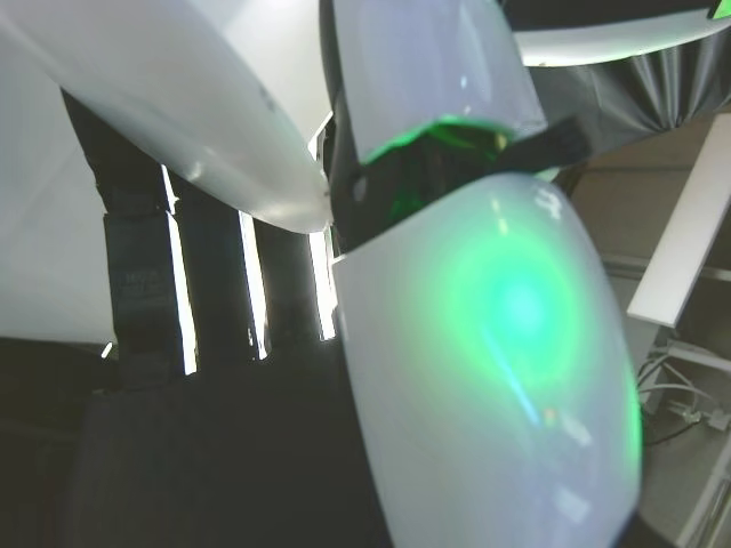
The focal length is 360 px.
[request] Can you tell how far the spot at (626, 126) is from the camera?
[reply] 89 centimetres
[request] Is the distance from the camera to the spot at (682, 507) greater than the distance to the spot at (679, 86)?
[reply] yes
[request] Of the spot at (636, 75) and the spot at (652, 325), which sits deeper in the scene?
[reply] the spot at (652, 325)
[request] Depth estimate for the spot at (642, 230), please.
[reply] 196 centimetres
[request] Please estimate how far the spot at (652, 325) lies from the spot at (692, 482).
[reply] 83 centimetres
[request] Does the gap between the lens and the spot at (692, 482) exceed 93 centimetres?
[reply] yes
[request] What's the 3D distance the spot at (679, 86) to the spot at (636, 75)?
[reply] 10 centimetres
